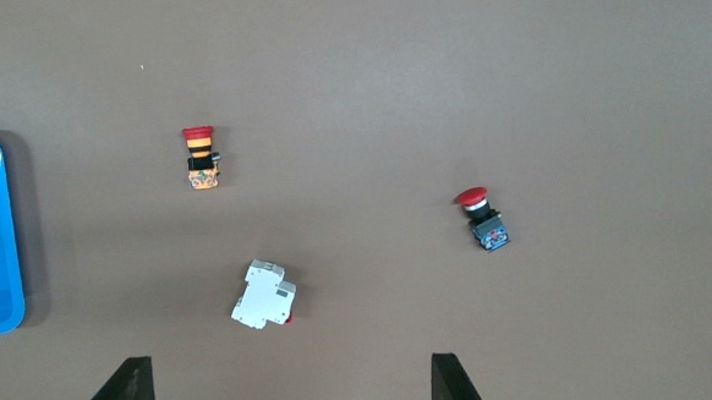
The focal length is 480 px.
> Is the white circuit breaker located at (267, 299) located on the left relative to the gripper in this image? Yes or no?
Yes
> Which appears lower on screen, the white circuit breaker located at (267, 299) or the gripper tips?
In the photo, the gripper tips appear lower than the white circuit breaker located at (267, 299).
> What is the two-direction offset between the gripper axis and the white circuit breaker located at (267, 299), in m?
Go 0.06 m left and 0.13 m down.
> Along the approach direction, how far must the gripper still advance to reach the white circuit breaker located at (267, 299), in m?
I'd say 0.42 m.
